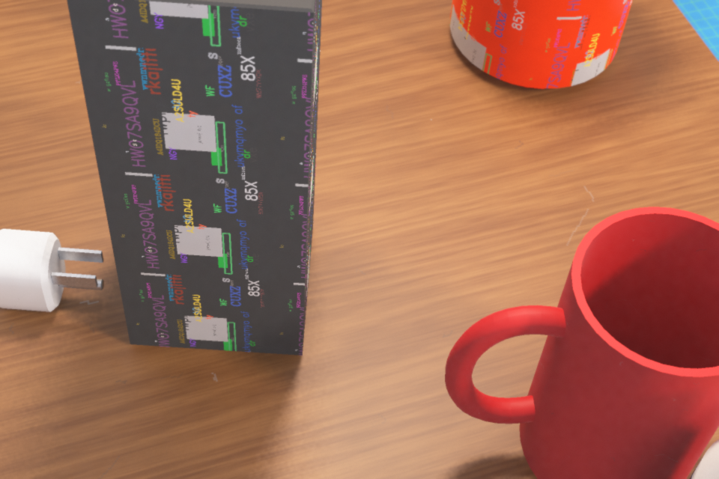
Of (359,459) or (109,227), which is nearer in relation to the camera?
(109,227)

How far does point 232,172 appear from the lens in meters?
0.392

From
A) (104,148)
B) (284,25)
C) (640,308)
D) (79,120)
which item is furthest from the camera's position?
(79,120)

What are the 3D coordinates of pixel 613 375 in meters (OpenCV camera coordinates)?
(0.083, 0.044, 0.376)

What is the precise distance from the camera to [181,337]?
1.557 feet

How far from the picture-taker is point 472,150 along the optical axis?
22.01 inches

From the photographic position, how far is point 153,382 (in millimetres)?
470

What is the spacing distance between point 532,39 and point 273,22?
24.4cm

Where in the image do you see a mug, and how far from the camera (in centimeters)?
(597, 379), 38.4 centimeters

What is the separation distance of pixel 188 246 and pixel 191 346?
2.68 inches

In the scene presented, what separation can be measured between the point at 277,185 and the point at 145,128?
0.049m

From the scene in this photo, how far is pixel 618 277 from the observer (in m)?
0.432

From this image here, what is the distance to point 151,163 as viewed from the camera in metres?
0.390

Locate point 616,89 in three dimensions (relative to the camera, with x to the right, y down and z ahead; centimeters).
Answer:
(13.1, -7.6, 59.0)

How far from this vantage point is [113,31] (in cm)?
34.4

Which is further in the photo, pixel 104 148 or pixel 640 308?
pixel 640 308

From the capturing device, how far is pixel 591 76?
1.917ft
